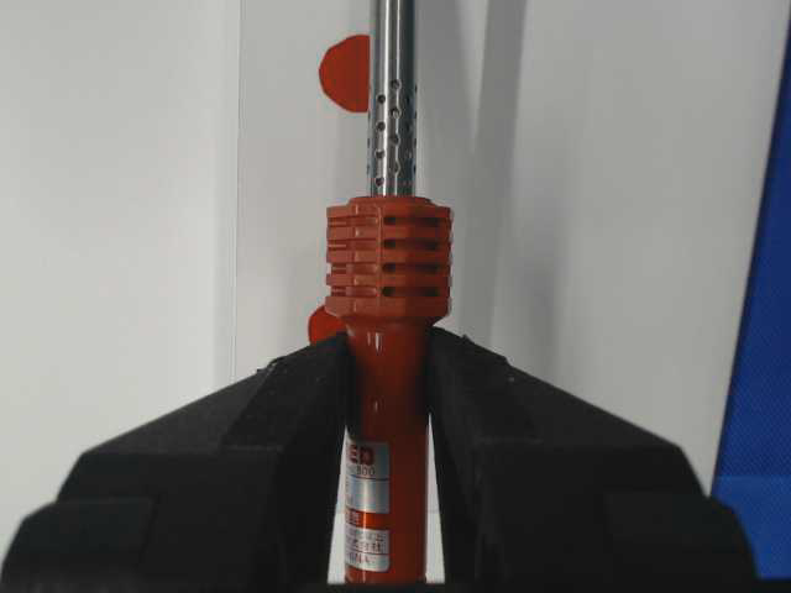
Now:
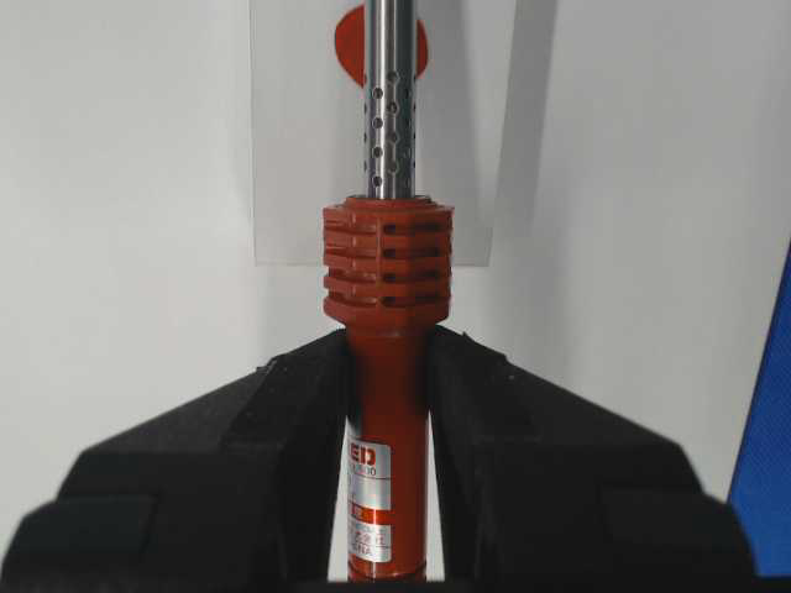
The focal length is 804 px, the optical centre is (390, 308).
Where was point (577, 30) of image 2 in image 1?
[523, 264]
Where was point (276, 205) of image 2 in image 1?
hidden
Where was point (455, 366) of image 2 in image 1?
on the gripper
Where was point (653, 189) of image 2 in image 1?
[593, 393]
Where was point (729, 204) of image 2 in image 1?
[661, 405]
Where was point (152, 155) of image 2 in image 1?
[146, 367]
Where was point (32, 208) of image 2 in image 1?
[36, 412]
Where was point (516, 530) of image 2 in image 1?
on the gripper
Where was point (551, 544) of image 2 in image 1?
on the gripper
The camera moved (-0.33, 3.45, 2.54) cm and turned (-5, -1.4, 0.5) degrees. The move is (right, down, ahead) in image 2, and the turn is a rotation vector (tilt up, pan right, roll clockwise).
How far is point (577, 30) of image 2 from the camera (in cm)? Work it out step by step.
In image 1: (523, 264)
Lens distortion: small
With the camera's turn undone = (523, 264) rotated by (5, 1.4, -0.5) degrees = (544, 191)
Disparity in y = 191 - 30 = 161 px
Pixels from centre = 191 - 308 = -117 px
Depth = (focal length * move down - pixels from centre * move ahead) / disparity = (804 * 3.45 - (-117) * 2.54) / 161 = (2773.8 - (-297.18)) / 161 = 3070.98 / 161 = 19.1 cm
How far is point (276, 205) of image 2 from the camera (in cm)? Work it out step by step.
In image 1: hidden, so can't triangulate
Estimated depth ~ 18.0 cm
